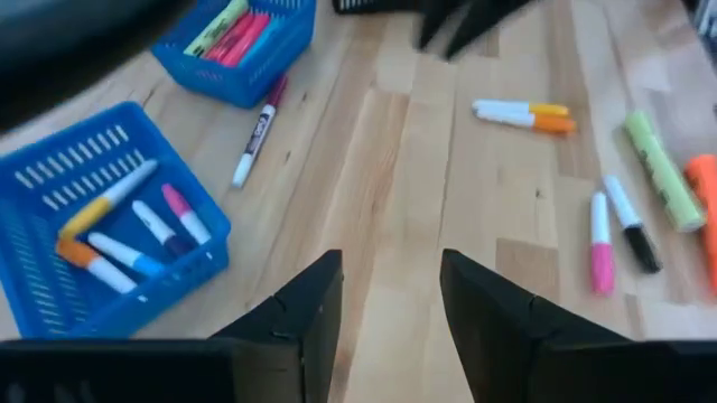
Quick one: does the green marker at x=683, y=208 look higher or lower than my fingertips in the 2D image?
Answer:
higher
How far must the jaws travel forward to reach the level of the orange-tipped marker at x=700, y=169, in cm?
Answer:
19.3
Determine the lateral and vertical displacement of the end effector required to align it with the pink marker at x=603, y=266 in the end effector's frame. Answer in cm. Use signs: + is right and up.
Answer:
16.1, -7.3
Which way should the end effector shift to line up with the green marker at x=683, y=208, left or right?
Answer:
right
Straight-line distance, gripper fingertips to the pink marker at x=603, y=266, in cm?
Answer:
21.9
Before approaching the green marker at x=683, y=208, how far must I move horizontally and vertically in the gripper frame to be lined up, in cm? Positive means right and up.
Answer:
23.8, -4.2
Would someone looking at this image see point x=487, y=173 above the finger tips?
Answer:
yes
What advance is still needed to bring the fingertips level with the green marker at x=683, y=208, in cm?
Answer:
16.3
